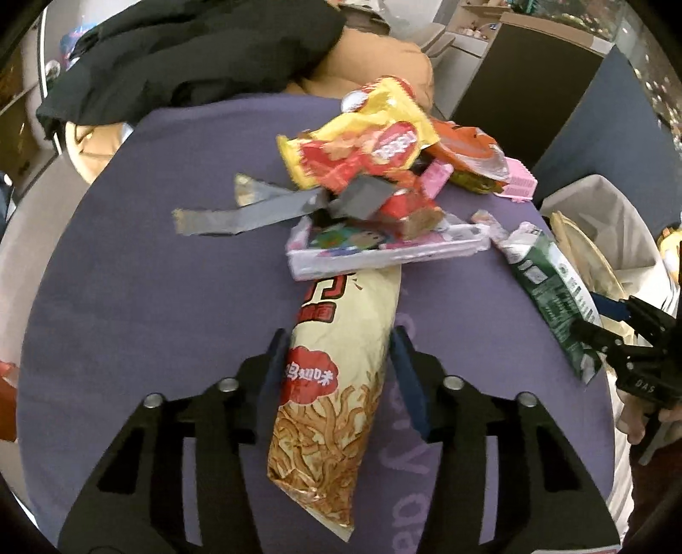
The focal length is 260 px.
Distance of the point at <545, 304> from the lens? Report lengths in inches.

about 6.8 inches

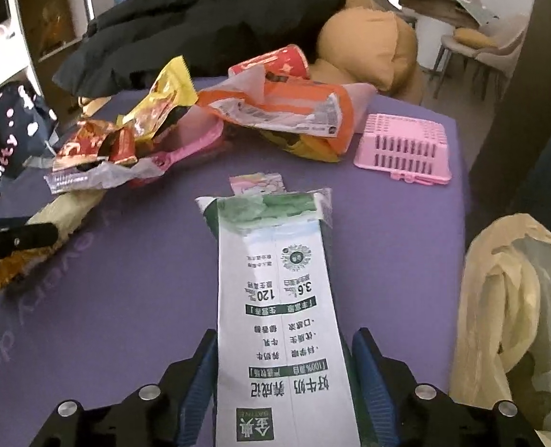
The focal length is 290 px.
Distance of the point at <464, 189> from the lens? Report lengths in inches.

about 8.8 inches

